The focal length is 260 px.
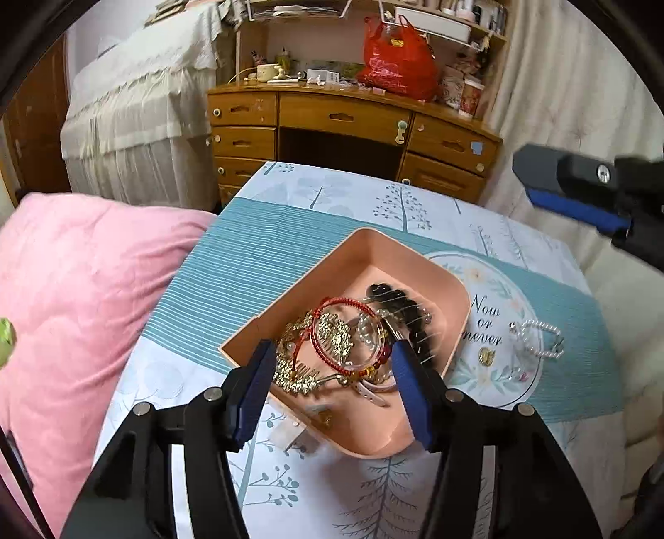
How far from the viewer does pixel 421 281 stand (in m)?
0.242

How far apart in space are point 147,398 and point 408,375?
20.3 cm

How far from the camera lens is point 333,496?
13.1 cm

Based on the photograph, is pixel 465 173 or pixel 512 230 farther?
pixel 465 173

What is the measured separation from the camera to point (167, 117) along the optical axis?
750mm

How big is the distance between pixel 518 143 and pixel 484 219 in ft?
1.734

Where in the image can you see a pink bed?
(75, 290)

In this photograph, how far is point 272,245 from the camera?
0.278 metres

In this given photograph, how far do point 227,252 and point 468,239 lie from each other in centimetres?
32.0

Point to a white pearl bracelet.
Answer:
(539,339)

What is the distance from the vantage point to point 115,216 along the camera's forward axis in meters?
0.479

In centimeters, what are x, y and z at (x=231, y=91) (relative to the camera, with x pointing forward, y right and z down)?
(74.2, -39.0, -74.7)

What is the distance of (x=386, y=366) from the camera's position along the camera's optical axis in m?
0.183

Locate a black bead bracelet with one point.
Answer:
(398,302)

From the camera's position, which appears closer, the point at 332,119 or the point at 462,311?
the point at 462,311

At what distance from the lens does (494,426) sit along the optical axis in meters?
0.061

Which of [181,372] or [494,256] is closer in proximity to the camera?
[181,372]

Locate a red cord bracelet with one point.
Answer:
(332, 306)

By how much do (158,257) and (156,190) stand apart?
3.205ft

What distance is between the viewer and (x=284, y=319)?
195 mm

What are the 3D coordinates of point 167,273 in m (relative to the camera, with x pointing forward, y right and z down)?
(0.412, -0.307, -0.015)

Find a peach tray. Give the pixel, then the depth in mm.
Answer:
(373, 257), 263 mm

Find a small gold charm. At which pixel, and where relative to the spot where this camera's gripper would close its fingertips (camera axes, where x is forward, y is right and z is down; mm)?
(484, 355), offset (80, 152, 39)
